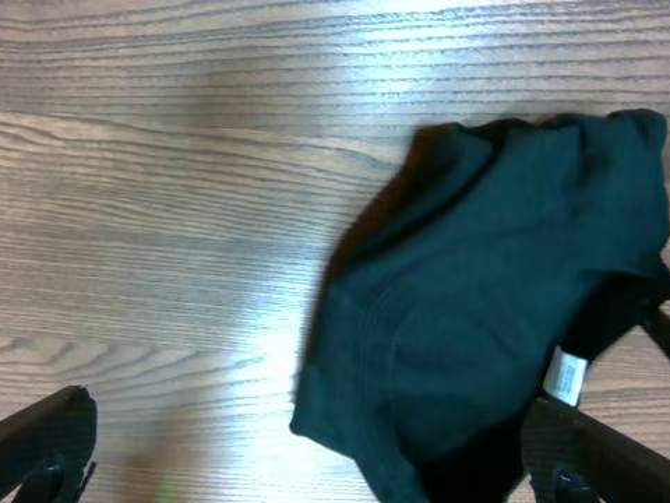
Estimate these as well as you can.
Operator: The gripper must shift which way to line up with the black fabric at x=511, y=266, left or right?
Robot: right
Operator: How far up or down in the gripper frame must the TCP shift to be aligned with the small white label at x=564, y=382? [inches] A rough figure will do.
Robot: down 6
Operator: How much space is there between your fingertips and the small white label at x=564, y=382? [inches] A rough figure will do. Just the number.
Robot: 11
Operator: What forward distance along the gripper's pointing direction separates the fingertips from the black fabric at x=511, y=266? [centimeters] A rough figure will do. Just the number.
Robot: 19
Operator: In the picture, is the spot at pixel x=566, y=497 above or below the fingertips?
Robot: below
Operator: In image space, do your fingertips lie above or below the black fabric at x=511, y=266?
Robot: below
